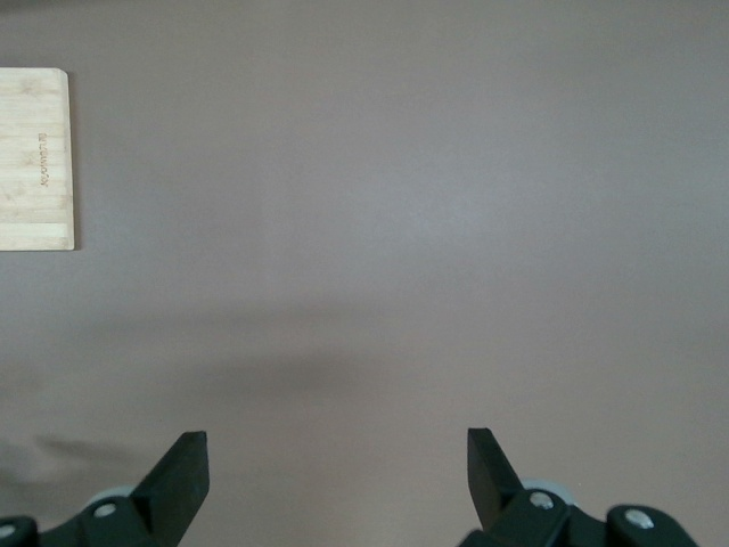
Checking: how far is the spot at (302, 287) from my camera right now (centimetres)? Roughly is fine.
61 centimetres.
How far does the spot at (291, 324) lie from the point of view of this shot (centimetres)? Roughly is fine.
61 centimetres.
Can you tell if the spot at (162, 90) is closer to the camera than the spot at (497, 514)? True or false?
False.
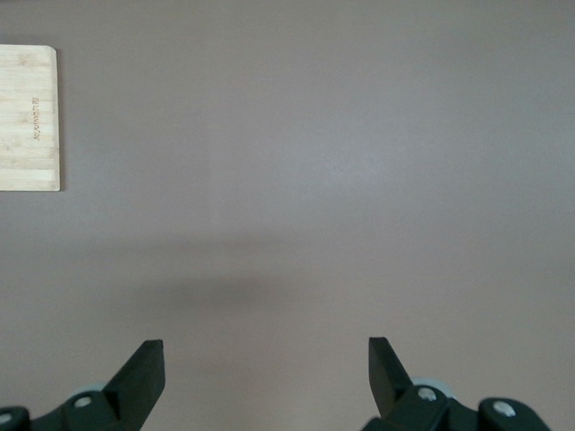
Checking: how far is the spot at (280, 417) from my camera right now (centimetres)? Roughly is fine.
63 centimetres.
How far does the spot at (61, 128) lie from the point of view of this shot (centimetres)? Roughly is fine.
59 centimetres.
Can you tell if the spot at (314, 407) is closer to the camera than the spot at (106, 415)? True or false?
False.
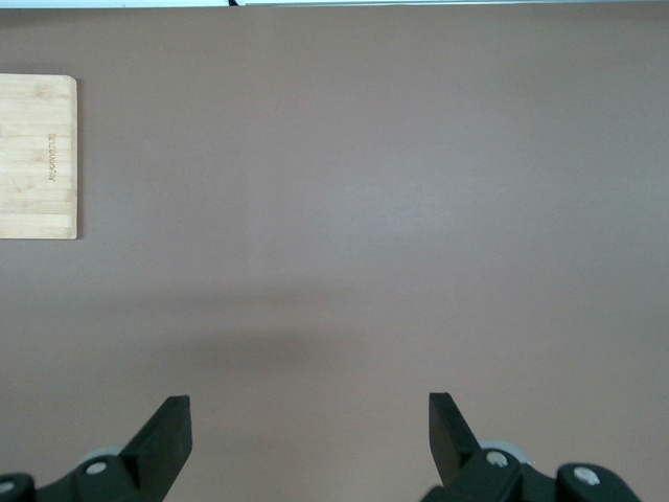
Checking: how far is the spot at (605, 225) from my camera right now (centimetres)? Roughly is fine.
61 centimetres.
How far does the spot at (566, 231) lie from the point of view of this shot (centimetres)? Roughly is fine.
61 centimetres.
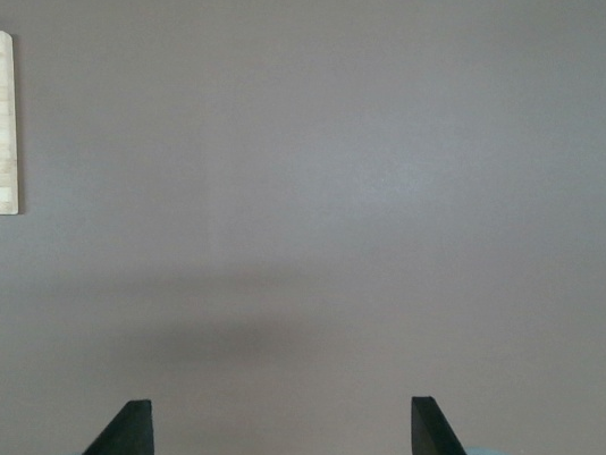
Checking: how far is the spot at (187, 351) from my camera right now (centimetres)? Roughly is fine.
61 centimetres.
How far does the spot at (570, 7) lie from the point of view of this shot (centimetres)? Roughly is fine.
59 centimetres.
